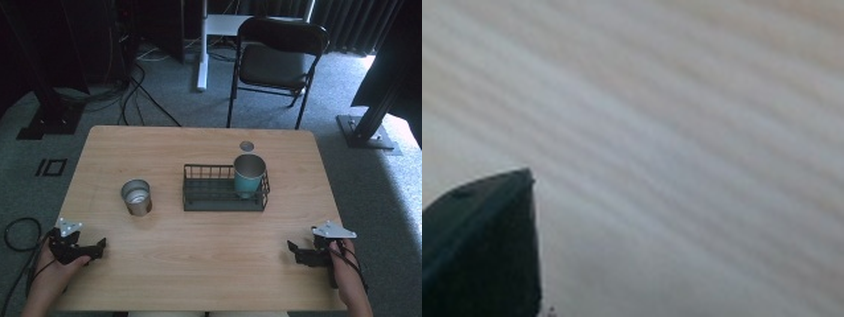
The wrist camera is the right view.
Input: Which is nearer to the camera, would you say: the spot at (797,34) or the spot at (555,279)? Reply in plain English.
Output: In this photo, of the spot at (797,34) and the spot at (555,279), the one closer to the camera is the spot at (555,279).
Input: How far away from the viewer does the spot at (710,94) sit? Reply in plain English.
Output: The camera sees the spot at (710,94) at a depth of 5.8 inches.
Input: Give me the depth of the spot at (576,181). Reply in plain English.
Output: Relative to the camera, the spot at (576,181) sits at a depth of 5.5 inches.
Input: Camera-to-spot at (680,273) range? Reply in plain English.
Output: The scene depth at the spot at (680,273) is 5.0 inches.
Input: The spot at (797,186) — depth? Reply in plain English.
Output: The spot at (797,186) has a depth from the camera of 5.2 inches.
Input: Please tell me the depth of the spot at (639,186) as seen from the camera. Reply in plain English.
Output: The spot at (639,186) lies at roughly 5.4 inches from the camera.
